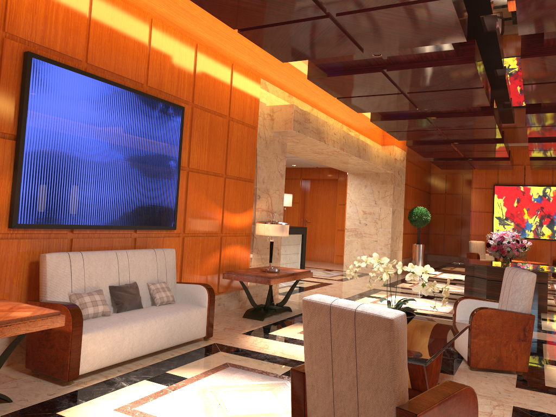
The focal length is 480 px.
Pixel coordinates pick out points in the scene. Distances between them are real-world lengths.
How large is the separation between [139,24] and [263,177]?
3156 mm

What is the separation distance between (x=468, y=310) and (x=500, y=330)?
2.06 ft

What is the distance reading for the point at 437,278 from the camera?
499 inches

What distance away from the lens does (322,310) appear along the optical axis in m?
2.30

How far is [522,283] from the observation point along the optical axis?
15.1 feet

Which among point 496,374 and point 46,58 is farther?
point 496,374

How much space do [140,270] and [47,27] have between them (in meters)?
2.37

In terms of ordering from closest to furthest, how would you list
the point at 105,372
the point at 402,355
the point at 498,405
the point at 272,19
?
the point at 402,355 < the point at 498,405 < the point at 105,372 < the point at 272,19

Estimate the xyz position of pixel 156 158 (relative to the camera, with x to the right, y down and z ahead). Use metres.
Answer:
(-1.34, -0.33, 5.29)

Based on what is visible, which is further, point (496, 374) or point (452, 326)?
point (496, 374)

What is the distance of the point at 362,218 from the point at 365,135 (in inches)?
101

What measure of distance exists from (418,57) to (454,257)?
1445 cm

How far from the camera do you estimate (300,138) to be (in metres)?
8.31

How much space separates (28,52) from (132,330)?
97.0 inches

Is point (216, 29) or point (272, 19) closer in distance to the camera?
point (272, 19)

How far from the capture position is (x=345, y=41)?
5204 millimetres

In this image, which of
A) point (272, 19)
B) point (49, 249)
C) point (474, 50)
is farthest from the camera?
point (474, 50)

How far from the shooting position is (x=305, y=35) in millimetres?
5085

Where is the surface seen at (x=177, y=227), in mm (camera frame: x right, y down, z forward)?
(-1195, 450, 5707)

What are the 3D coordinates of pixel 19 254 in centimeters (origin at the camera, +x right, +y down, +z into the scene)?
(-213, 54, 397)

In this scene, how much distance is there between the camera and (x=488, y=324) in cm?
453

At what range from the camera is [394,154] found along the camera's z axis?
42.9ft

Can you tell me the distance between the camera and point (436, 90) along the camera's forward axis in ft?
22.7
